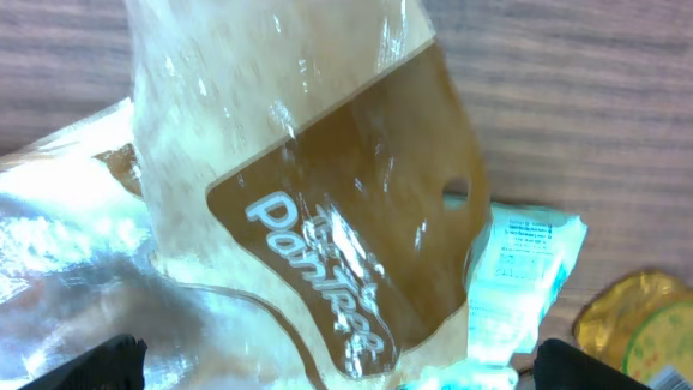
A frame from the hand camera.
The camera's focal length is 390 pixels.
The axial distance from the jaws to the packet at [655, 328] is 7 centimetres.
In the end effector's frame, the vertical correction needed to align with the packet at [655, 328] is 5 centimetres down.
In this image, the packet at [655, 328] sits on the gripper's right.
